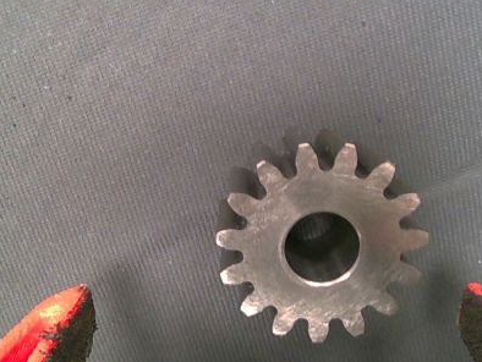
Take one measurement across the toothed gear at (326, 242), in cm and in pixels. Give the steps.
Actual size ~ 4.5 cm
Edges: (217, 242), (426, 242)
Apparent size = 426 - 217 = 209 px
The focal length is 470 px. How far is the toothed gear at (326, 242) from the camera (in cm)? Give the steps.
Distance from the camera = focal length * actual size / apparent size = 470 * 4.5 / 209 = 10.1 cm
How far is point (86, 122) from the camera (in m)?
0.11
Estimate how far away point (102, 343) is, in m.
0.12
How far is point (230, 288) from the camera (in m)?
0.12
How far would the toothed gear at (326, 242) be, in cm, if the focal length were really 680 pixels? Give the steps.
Distance from the camera = focal length * actual size / apparent size = 680 * 4.5 / 209 = 14.6 cm
